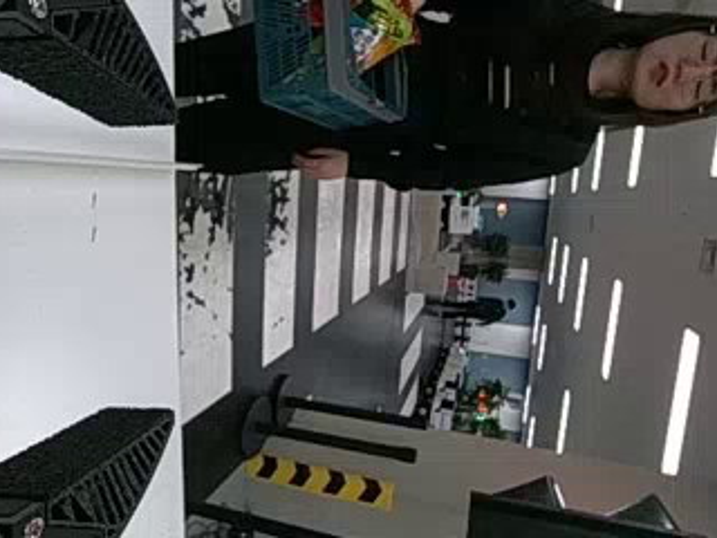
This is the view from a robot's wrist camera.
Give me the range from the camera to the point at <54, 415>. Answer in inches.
19.5 inches
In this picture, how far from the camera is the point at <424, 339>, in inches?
362.3 inches
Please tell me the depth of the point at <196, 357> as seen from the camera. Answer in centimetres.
205.2 centimetres
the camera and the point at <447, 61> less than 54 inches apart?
Yes
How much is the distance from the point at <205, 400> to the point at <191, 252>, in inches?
26.8 inches
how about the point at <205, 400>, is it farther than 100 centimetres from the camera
Yes
